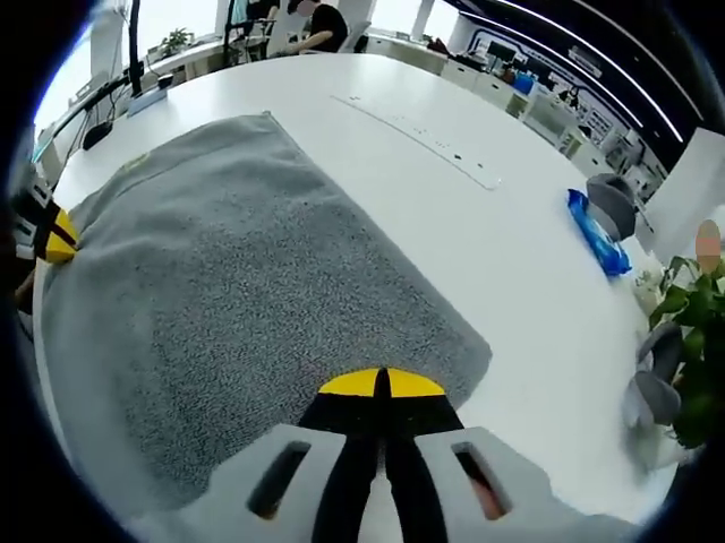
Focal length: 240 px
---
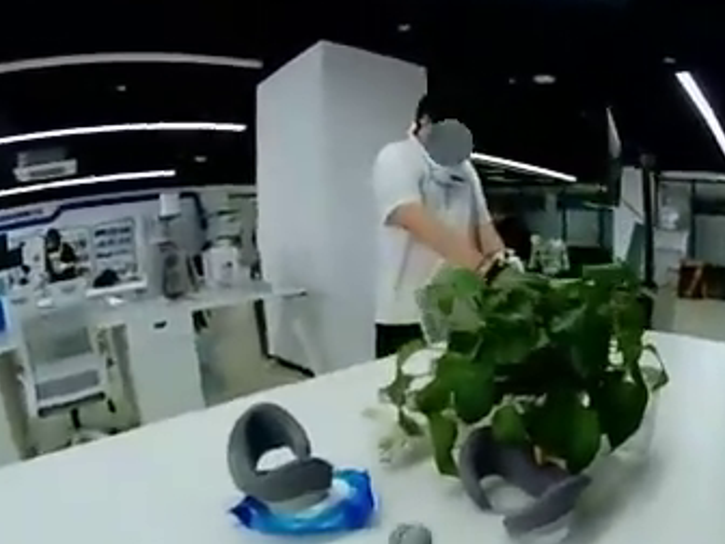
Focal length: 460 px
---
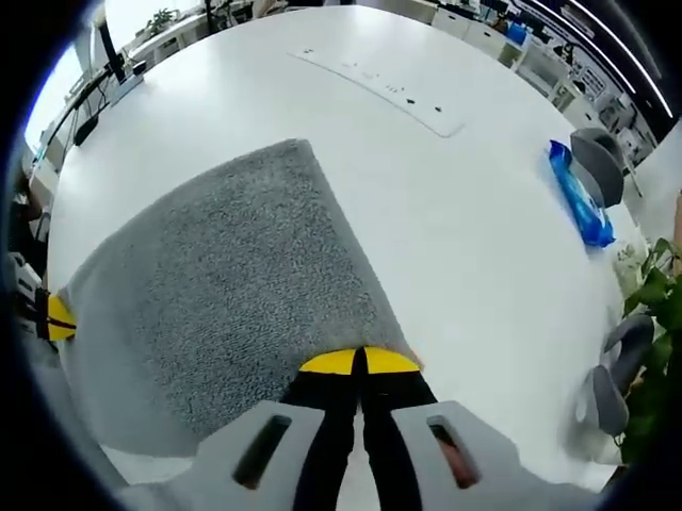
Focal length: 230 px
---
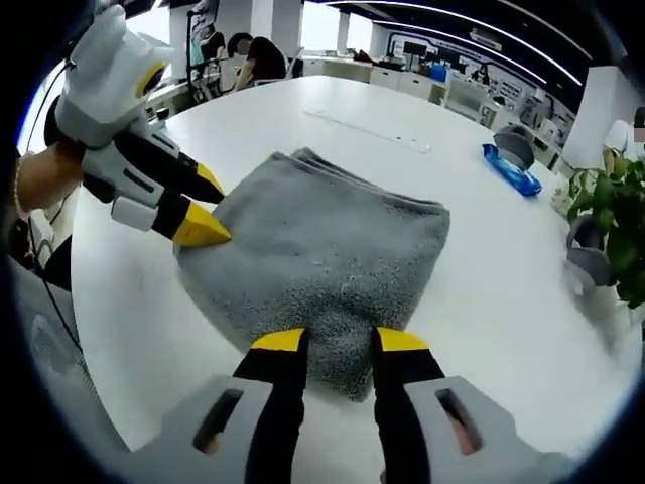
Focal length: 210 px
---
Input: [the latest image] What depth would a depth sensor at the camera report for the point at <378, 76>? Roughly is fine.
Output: Roughly 209 cm from the viewpoint.
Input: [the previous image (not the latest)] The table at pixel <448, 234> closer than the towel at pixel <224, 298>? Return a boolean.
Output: false
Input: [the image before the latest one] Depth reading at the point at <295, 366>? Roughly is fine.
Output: I'd estimate 11 cm.
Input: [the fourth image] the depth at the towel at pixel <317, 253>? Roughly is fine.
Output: Looks like 14 cm.
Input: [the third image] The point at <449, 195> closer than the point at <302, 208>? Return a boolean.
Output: false
